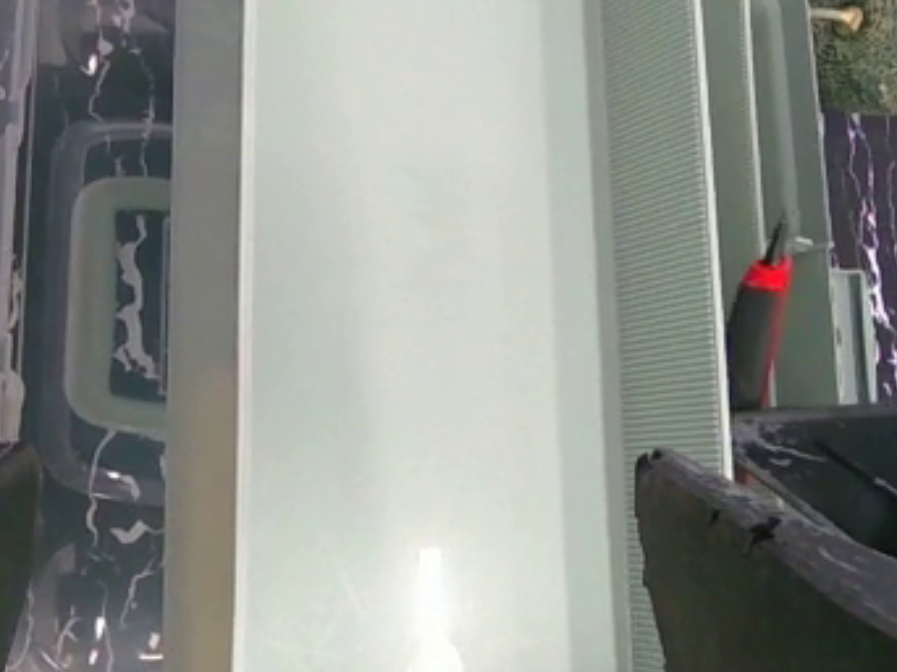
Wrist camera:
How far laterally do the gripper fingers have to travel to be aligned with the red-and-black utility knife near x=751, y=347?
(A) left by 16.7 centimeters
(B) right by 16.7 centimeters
(B) right by 16.7 centimeters
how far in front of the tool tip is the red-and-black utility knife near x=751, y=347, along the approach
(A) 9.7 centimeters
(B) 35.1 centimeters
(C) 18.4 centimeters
(C) 18.4 centimeters
